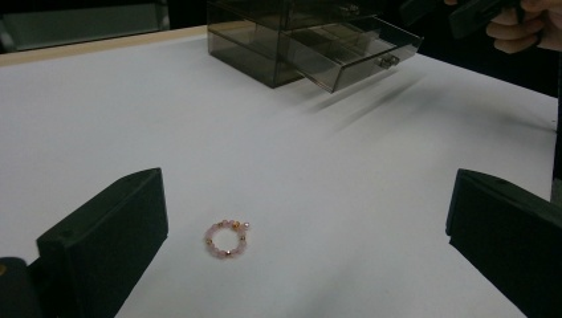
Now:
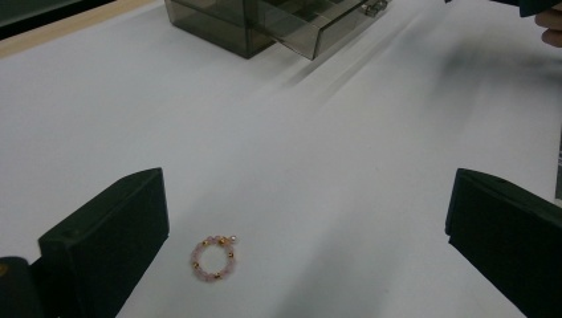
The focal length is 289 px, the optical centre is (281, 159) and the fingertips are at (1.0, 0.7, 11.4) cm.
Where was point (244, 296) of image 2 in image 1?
[252, 275]
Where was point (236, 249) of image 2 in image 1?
[247, 234]
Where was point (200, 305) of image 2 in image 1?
[210, 277]
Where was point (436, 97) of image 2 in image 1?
[438, 138]
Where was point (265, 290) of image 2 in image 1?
[273, 273]
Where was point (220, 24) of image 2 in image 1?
[254, 57]
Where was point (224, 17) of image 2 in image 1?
[259, 51]
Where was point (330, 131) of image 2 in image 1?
[343, 153]
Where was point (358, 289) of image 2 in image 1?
[360, 284]
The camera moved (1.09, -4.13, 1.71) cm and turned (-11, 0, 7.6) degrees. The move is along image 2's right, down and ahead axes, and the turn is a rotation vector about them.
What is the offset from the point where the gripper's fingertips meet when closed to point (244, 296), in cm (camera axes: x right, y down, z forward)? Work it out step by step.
Match in image 1: (252, 275)
Lens distortion: small
Without the rotation = (252, 275) rotated by (11, 0, -7.6) degrees = (265, 217)
Disparity in y = 217 - 296 = -79 px
Pixels from centre = 217 - 159 = 58 px
Depth = (focal length · move down - pixels from centre · move ahead) / disparity = (289 · (-4.13) - 58 · 1.71) / (-79) = (-1193.57 - 99.18) / (-79) = -1292.75 / (-79) = 16.4 cm
Right of the camera = (x - centre x) · depth / focal length = (244 - 281) · 16.4 / 289 = -2.1 cm
Down from the camera = (y - centre y) · depth / focal length = (296 - 159) · 16.4 / 289 = 7.8 cm
Offset = (right, down, depth) - fingertips = (-2.1, 7.8, 16.4) - (1.0, 0.7, 11.4) = (-3.1, 7.1, 5.0) cm
Between the fingers? no
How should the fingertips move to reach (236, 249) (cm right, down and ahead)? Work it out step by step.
Match in image 1: (247, 234)
Lens distortion: small
Without the rotation = (247, 234) rotated by (11, 0, -7.6) degrees = (254, 181)
Disparity in y = 181 - 249 = -68 px
Pixels from centre = 181 - 159 = 22 px
Depth = (focal length · move down - pixels from centre · move ahead) / disparity = (289 · (-4.13) - 22 · 1.71) / (-68) = (-1193.57 - 37.62) / (-68) = -1231.19 / (-68) = 18.1 cm
Right of the camera = (x - centre x) · depth / focal length = (236 - 281) · 18.1 / 289 = -2.8 cm
Down from the camera = (y - centre y) · depth / focal length = (249 - 159) · 18.1 / 289 = 5.6 cm
Offset = (right, down, depth) - fingertips = (-2.8, 5.6, 18.1) - (1.0, 0.7, 11.4) = (-3.8, 4.9, 6.7) cm
Between the fingers? no
